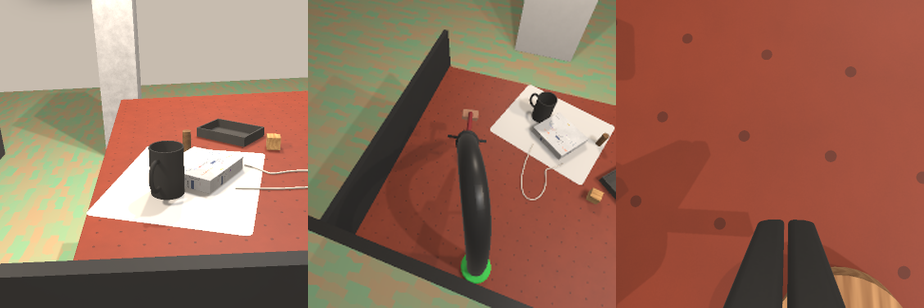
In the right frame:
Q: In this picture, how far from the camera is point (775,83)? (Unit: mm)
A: About 202mm.
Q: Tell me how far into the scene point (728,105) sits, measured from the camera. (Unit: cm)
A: About 20.4cm.
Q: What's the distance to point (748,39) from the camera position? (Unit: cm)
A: About 20.9cm.
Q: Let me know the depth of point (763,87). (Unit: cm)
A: About 20.3cm.
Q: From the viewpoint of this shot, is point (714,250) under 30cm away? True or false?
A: True.
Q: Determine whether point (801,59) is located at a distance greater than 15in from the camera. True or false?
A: False.
